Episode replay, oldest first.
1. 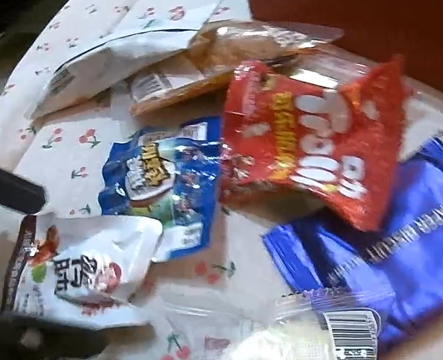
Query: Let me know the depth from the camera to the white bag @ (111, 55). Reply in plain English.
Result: Its depth is about 0.249 meters.
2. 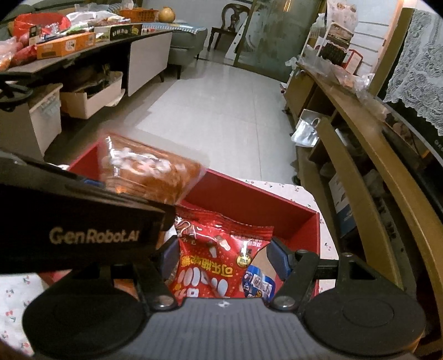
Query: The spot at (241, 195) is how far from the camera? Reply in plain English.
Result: Looks like 0.233 meters.
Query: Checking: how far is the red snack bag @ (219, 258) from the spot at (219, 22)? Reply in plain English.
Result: Somewhere around 3.518 meters.
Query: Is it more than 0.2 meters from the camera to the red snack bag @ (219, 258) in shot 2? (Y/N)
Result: N.
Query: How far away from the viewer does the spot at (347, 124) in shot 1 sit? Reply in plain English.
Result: It's roughly 0.182 meters from the lens.
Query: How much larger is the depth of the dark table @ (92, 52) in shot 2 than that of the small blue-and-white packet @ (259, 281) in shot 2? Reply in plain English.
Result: 0.215 meters, approximately.
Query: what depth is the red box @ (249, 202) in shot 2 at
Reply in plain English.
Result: 0.236 meters, roughly.
